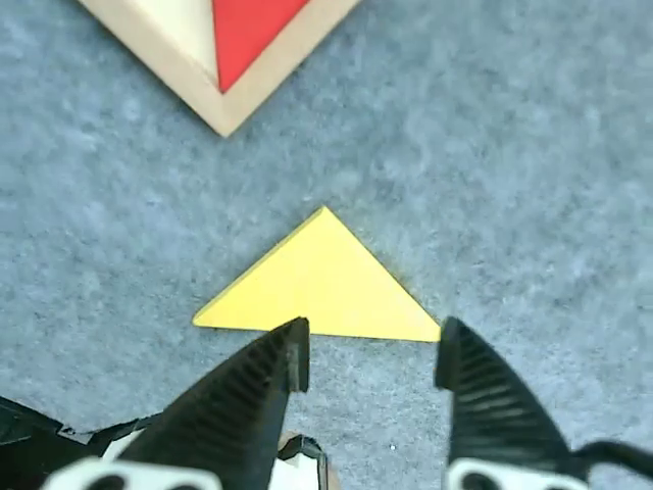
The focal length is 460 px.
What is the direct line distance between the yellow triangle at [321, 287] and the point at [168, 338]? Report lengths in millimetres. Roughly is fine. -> 67 millimeters
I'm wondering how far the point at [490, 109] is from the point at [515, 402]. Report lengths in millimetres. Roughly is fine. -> 96 millimeters
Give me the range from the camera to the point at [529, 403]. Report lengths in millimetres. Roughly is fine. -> 94 millimeters
